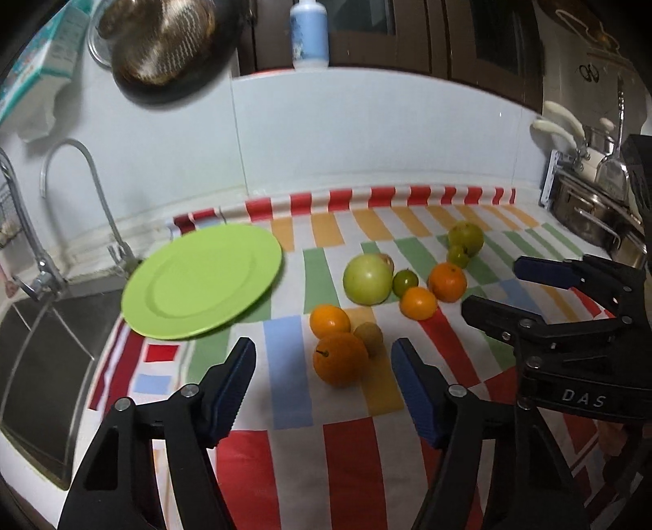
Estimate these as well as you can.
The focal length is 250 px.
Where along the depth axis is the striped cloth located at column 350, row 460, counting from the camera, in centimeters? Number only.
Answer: 13.3
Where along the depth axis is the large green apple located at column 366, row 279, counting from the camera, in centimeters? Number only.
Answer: 22.7
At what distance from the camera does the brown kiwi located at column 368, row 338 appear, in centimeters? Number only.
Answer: 19.4
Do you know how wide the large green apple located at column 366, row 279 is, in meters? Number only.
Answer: 0.049
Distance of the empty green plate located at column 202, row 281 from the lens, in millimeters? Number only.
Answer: 287
